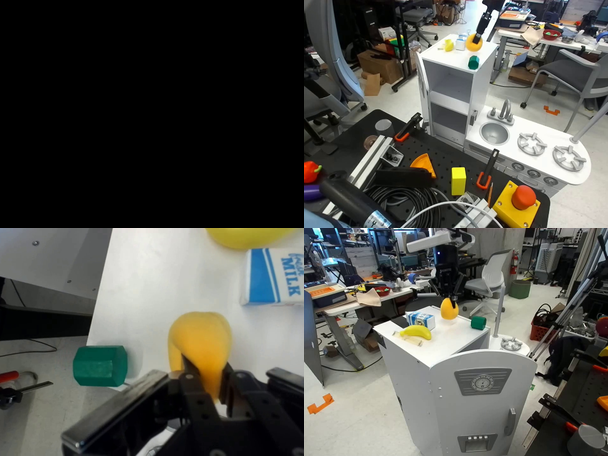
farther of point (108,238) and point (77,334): point (77,334)
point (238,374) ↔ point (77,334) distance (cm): 79.1
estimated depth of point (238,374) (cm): 12.8
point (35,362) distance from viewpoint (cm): 125.1
